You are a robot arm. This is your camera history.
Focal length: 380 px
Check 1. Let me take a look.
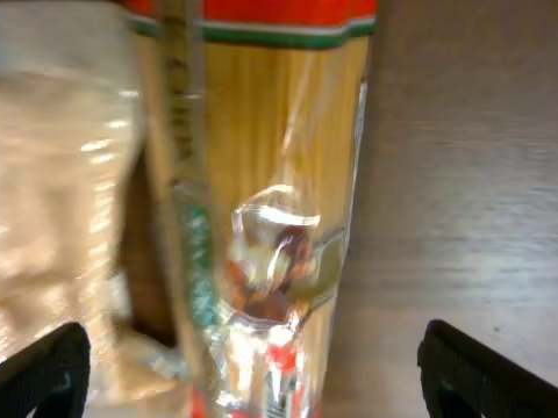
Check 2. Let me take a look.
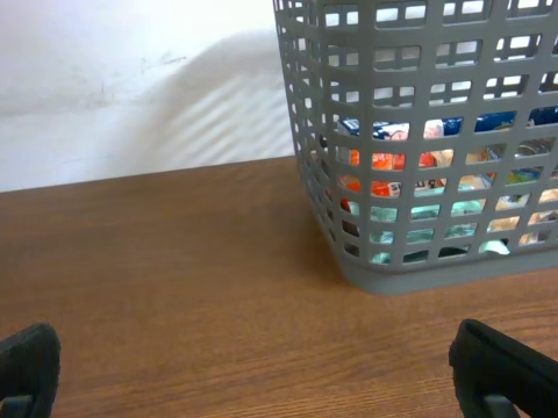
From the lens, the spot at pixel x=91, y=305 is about thirty-six centimetres away.
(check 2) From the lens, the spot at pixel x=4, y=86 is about fifty-two centimetres away.
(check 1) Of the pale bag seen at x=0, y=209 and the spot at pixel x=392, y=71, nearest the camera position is the spot at pixel x=392, y=71.
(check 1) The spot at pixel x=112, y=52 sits fourteen centimetres from the camera.
